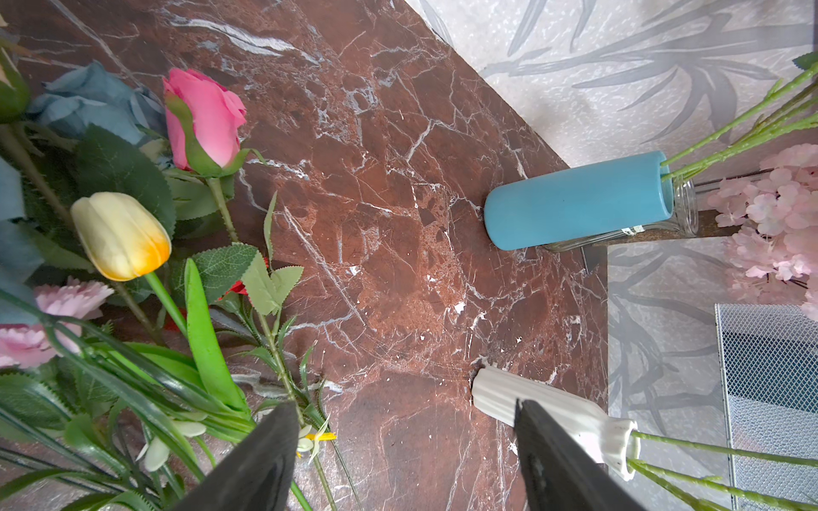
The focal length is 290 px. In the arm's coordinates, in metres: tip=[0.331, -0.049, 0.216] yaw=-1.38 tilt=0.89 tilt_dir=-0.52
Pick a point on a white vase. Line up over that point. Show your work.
White vase: at (600, 433)
Where the gripper would land: (277, 352)
Error right in the picture ≈ 0.293 m
Error up in the picture ≈ -0.092 m
Picture right, in the arm's axes = (cos(yaw), sin(yaw)) = (cos(-1.38), sin(-1.38)) = (0.190, -0.982)
Picture up, in the arm's axes = (-sin(yaw), cos(yaw)) = (0.982, 0.190)
Move = error right * picture right + error up * picture up = 0.293 * (0.190, -0.982) + (-0.092) * (0.982, 0.190) = (-0.035, -0.305) m
Goal = tip + move = (0.331, -0.049) + (-0.035, -0.305) = (0.296, -0.354) m
Length of the move = sqrt((-0.035)^2 + (-0.305)^2) = 0.307 m
Lined up before moving (within 0.02 m)? 0.307 >= 0.02, so no
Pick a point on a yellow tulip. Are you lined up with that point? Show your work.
Yellow tulip: at (123, 236)
Where the gripper would land: (277, 352)
Error right in the picture ≈ -0.089 m
Error up in the picture ≈ 0.067 m
Picture right, in the arm's axes = (cos(yaw), sin(yaw)) = (cos(-1.38), sin(-1.38)) = (0.190, -0.982)
Picture up, in the arm's axes = (-sin(yaw), cos(yaw)) = (0.982, 0.190)
Move = error right * picture right + error up * picture up = -0.089 * (0.190, -0.982) + 0.067 * (0.982, 0.190) = (0.049, 0.100) m
Goal = tip + move = (0.331, -0.049) + (0.049, 0.100) = (0.380, 0.051) m
Length of the move = sqrt(0.049^2 + 0.100^2) = 0.111 m
Lined up (within 0.02 m)? 0.111 >= 0.02, so no
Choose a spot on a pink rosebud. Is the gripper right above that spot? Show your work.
Pink rosebud: at (217, 107)
Where the gripper would land: (277, 352)
Error right in the picture ≈ -0.055 m
Error up in the picture ≈ 0.147 m
Picture right, in the arm's axes = (cos(yaw), sin(yaw)) = (cos(-1.38), sin(-1.38)) = (0.190, -0.982)
Picture up, in the arm's axes = (-sin(yaw), cos(yaw)) = (0.982, 0.190)
Move = error right * picture right + error up * picture up = -0.055 * (0.190, -0.982) + 0.147 * (0.982, 0.190) = (0.134, 0.082) m
Goal = tip + move = (0.331, -0.049) + (0.134, 0.082) = (0.465, 0.033) m
Length of the move = sqrt(0.134^2 + 0.082^2) = 0.157 m
Lined up (within 0.02 m)? 0.157 >= 0.02, so no
